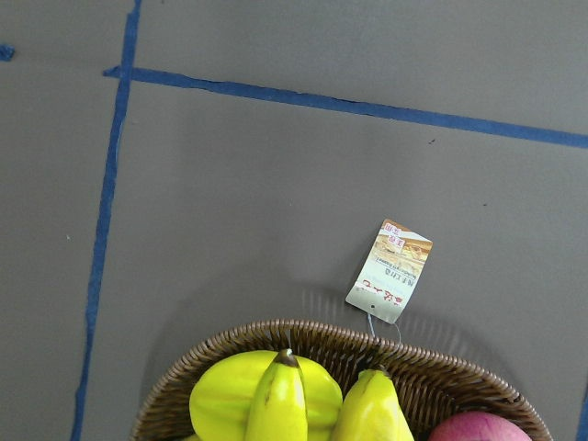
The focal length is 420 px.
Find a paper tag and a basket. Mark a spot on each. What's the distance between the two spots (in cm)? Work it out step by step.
Paper tag: pixel (384, 285), depth ≈ 32.3 cm
Basket: pixel (439, 386), depth ≈ 32.0 cm
Offset in the image plane ≈ 8.6 cm
Depth offset = 32.3 - 32.0 = 0.3 cm
Total distance = √(offset in the image plane² + depth offset²) = √(8.6² + 0.3²) = 8.6 cm
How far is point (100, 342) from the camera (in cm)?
33.7
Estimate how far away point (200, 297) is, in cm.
33.5
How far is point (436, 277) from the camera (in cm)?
33.4
